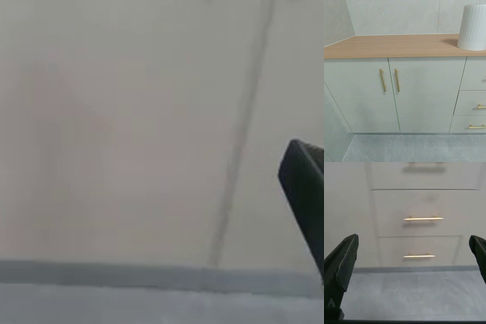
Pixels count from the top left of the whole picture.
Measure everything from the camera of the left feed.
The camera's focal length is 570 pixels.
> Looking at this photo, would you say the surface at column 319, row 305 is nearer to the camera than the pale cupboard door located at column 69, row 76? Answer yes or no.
no
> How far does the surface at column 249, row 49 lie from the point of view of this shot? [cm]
around 63.7 cm
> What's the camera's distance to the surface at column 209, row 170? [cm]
around 73.0 cm
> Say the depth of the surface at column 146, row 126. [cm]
around 68.3 cm
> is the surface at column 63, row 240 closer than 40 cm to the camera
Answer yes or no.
no
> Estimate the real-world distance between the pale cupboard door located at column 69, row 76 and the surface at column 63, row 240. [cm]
around 25.4 cm
